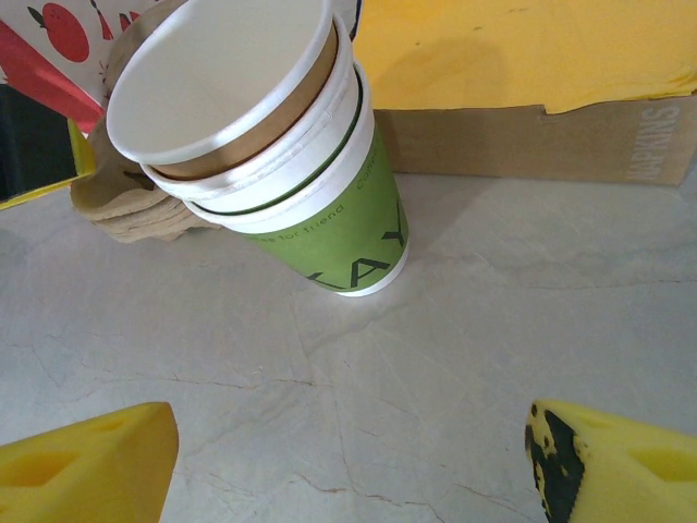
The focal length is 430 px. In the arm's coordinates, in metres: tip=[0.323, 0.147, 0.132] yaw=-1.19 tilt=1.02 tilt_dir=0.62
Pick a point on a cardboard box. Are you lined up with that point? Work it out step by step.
Cardboard box: at (639, 142)
Spot straight below the gripper: (448, 465)
Offset right in the picture ≈ 0.106 m
Offset up in the picture ≈ 0.121 m
Picture right, in the arm's axes = (cos(yaw), sin(yaw)) = (cos(-1.19), sin(-1.19)) = (0.372, -0.928)
Picture up, in the arm's axes = (-sin(yaw), cos(yaw)) = (0.928, 0.372)
Move = offset right × picture right + offset up × picture up = 0.106 × (0.372, -0.928) + 0.121 × (0.928, 0.372) = (0.152, -0.053) m
Goal = tip + move = (0.323, 0.147) + (0.152, -0.053) = (0.475, 0.094) m
Distance to move = √(0.152² + (-0.053)²) = 0.161 m
Lined up (within 0.02 m)? 0.161 ≥ 0.02, so no
